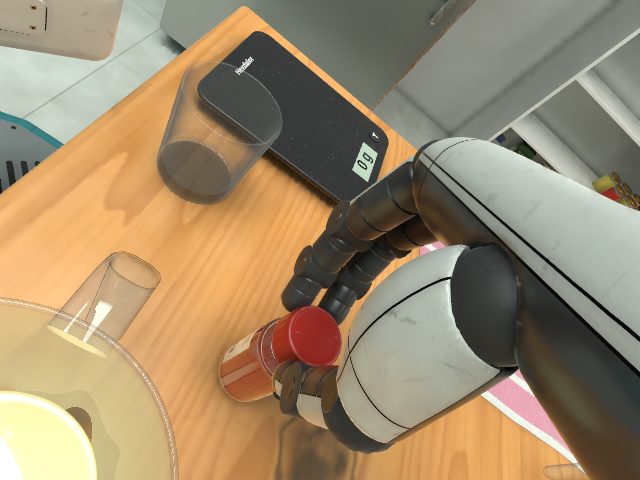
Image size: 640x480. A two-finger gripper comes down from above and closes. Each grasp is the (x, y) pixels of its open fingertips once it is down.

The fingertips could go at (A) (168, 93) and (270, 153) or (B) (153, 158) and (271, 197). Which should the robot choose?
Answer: A

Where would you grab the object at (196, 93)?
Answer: [[167, 95], [269, 157]]

